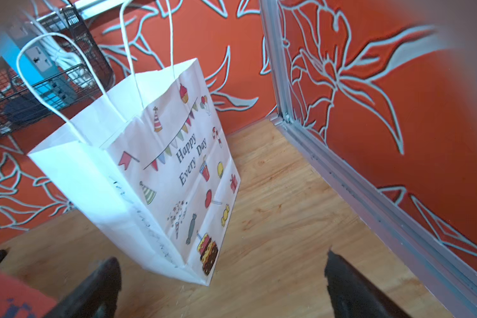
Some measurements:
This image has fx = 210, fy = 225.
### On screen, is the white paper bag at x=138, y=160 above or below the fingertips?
above

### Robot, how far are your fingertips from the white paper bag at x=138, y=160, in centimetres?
about 16.8cm

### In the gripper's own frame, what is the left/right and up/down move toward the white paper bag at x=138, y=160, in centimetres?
9.4cm to the left, then 2.8cm down

